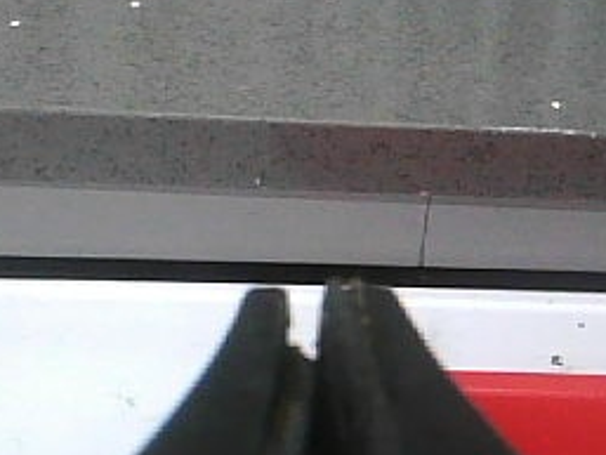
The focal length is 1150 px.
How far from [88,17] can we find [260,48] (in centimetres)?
10.6

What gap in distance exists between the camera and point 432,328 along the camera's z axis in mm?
585

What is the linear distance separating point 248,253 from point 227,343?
0.50 m

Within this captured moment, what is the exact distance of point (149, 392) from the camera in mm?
530

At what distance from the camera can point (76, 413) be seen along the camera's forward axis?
0.52m

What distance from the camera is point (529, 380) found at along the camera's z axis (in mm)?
501

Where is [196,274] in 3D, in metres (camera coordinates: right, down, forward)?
(-0.056, 0.025, 0.620)

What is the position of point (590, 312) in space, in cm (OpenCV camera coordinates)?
(14.9, 4.4, 60.6)

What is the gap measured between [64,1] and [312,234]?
22.2cm

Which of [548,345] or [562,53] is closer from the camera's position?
[548,345]

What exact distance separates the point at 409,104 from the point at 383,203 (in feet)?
0.17

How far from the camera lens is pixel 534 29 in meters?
0.70

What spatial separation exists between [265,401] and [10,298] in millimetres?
513

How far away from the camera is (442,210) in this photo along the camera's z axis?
600mm

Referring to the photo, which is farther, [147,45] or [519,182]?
[147,45]

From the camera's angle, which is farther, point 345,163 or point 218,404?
point 345,163

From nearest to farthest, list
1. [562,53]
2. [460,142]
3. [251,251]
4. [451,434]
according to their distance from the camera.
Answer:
[451,434] → [460,142] → [251,251] → [562,53]

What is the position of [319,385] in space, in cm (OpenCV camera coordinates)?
(0.2, 1.5, 11.5)

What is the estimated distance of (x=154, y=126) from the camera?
563 mm

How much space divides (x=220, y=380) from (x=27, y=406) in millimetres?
437

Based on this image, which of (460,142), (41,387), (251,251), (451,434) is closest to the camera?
(451,434)

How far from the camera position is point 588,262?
62.2 cm

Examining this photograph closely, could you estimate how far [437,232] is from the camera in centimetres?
60.8
